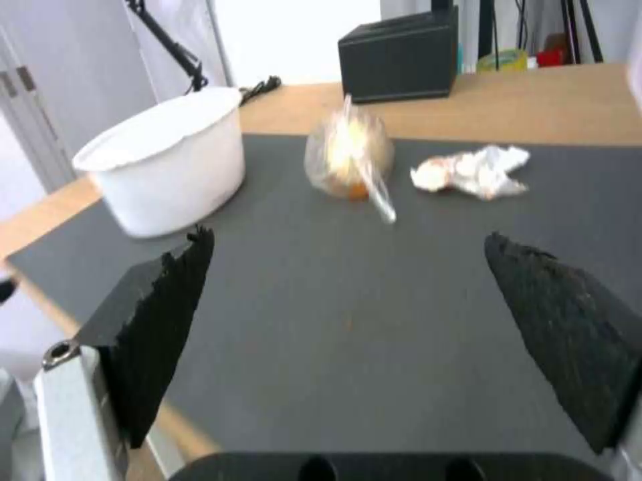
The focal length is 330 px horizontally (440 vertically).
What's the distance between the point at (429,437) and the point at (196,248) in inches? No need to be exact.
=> Roughly 7 inches in a straight line.
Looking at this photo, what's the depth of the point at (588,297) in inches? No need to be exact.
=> It's roughly 3 inches from the lens.
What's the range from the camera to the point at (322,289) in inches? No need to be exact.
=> Close to 12 inches.
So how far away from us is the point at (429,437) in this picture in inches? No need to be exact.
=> 8 inches from the camera.
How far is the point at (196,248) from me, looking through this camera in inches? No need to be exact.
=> 4 inches from the camera.
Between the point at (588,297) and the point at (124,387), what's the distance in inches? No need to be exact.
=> It comes to 4 inches.
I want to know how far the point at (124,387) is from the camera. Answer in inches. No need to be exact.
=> The point at (124,387) sits about 3 inches away.
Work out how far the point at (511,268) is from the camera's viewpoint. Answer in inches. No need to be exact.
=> The point at (511,268) sits about 4 inches away.
